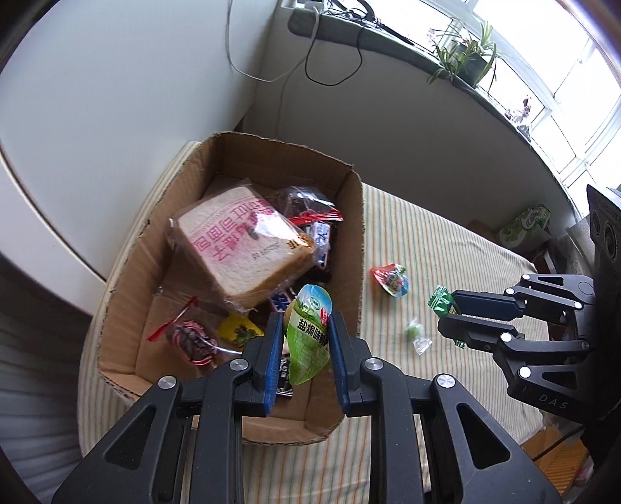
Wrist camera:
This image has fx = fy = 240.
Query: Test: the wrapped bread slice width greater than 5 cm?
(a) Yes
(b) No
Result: a
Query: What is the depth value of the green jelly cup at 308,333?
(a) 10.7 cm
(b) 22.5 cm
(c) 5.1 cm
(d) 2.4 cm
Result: a
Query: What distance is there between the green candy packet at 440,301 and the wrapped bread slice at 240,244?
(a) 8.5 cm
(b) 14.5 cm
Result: b
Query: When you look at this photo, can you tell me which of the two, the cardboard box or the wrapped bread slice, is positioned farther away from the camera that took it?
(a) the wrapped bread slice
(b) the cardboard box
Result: b
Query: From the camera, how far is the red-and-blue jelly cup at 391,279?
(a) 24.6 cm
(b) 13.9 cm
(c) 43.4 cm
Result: a
